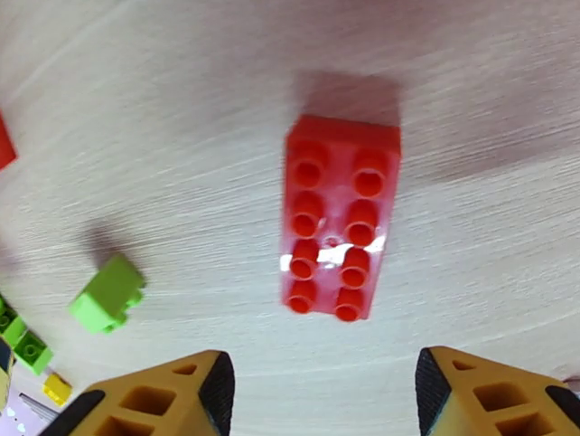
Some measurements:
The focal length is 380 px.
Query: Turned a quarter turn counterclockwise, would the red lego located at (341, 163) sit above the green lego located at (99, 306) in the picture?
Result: yes
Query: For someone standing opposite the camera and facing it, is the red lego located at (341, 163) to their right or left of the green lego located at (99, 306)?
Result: left
